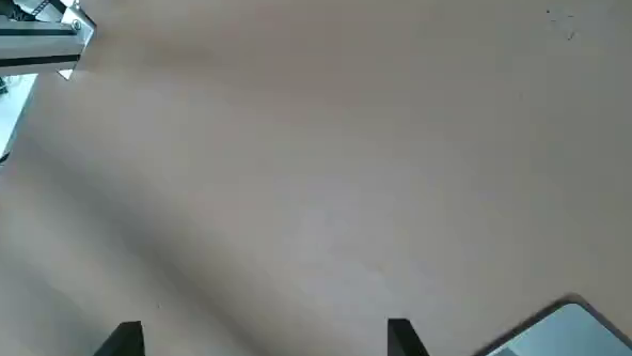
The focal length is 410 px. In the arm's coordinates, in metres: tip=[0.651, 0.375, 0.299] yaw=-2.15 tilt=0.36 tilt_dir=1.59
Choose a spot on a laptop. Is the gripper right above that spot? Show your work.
Laptop: at (566, 352)
Where the gripper would land: (369, 144)
Gap right in the picture ~ 0.212 m
Gap up in the picture ~ -0.204 m
Picture right, in the arm's axes = (cos(yaw), sin(yaw)) = (cos(-2.15), sin(-2.15)) = (-0.547, -0.837)
Picture up, in the arm's axes = (-sin(yaw), cos(yaw)) = (0.837, -0.547)
Move = gap right * picture right + gap up * picture up = 0.212 * (-0.547, -0.837) + (-0.204) * (0.837, -0.547) = (-0.287, -0.066) m
Goal = tip + move = (0.651, 0.375) + (-0.287, -0.066) = (0.364, 0.309) m
Distance to move = sqrt((-0.287)**2 + (-0.066)**2) = 0.294 m
Lined up (within 0.02 m)? 0.294 >= 0.02, so no
